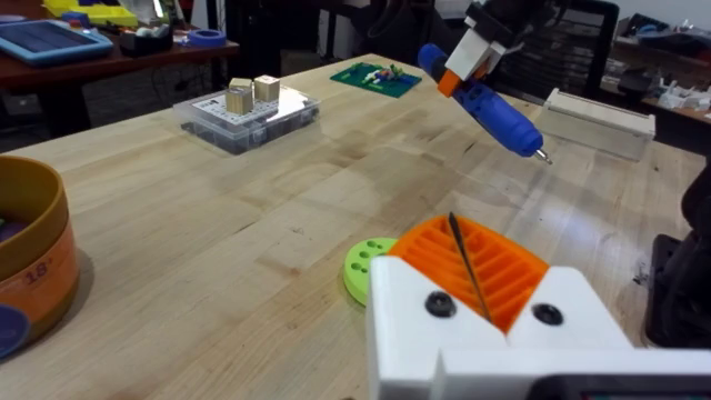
From where the picture was taken, the spot at <218, 141> is about 58.6 cm away.
The spot at <266, 350> is at a depth of 32.6 cm.
The depth of the spot at <253, 233> is 43.9 cm.
The image puts the spot at <340, 162> at a depth of 58.8 cm.
The Euclidean distance from the spot at <218, 141> to the spot at <577, 209> measures 51.7 cm.
The depth of the spot at <328, 362> is 32.4 cm.
